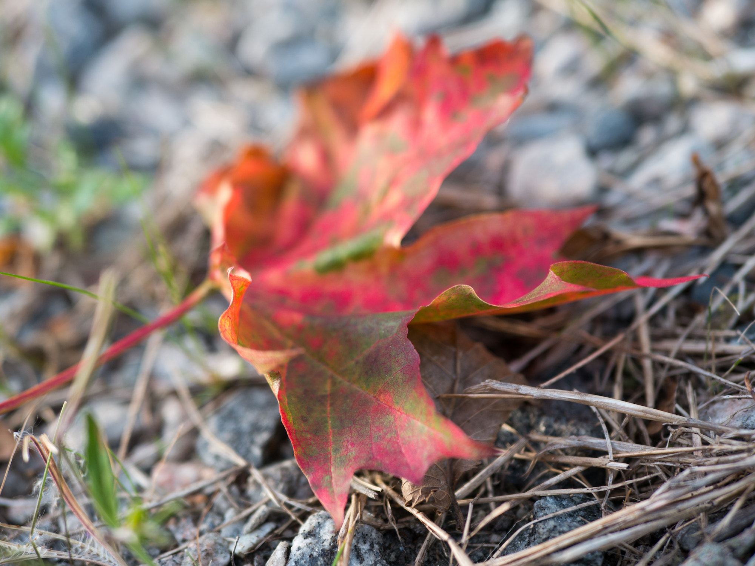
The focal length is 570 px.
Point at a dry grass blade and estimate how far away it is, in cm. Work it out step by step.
Location: (92, 343)
Edge pixels: (66, 429), (113, 271)
Apparent size = sqrt((113 - 66)^2 + (429 - 271)^2) = 165 px
Actual size: about 3.3 cm
Distance = focal length * actual size / apparent size = 570 * 3.3 / 165 = 11.4 cm
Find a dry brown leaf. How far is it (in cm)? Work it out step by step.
Location: (468, 414)
Edge pixels: (447, 509), (457, 328)
Apparent size = sqrt((457 - 447)^2 + (509 - 328)^2) = 181 px
Actual size: about 2.9 cm
Distance = focal length * actual size / apparent size = 570 * 2.9 / 181 = 9.1 cm
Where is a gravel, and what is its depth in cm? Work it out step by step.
Location: (244, 428)
Edge pixels: (206, 463), (275, 397)
Apparent size = sqrt((275 - 206)^2 + (463 - 397)^2) = 95 px
Actual size: about 1.7 cm
Distance = focal length * actual size / apparent size = 570 * 1.7 / 95 = 10.2 cm
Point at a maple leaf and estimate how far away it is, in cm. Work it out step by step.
Location: (359, 263)
Edge pixels: (314, 489), (438, 40)
Apparent size = sqrt((438 - 314)^2 + (489 - 40)^2) = 466 px
Actual size: about 8.1 cm
Distance = focal length * actual size / apparent size = 570 * 8.1 / 466 = 9.9 cm
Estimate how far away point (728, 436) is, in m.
0.079
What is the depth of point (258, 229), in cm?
12.0
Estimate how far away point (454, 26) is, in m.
0.175
